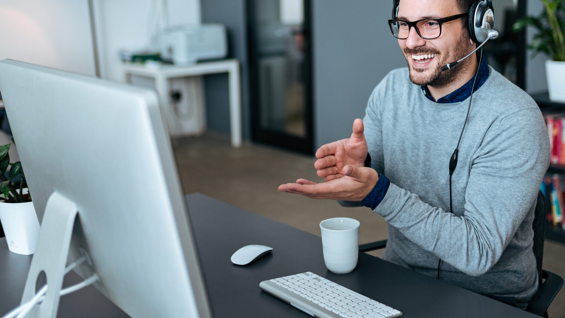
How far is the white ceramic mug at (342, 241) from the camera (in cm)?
119.0
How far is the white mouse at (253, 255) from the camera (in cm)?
126.5
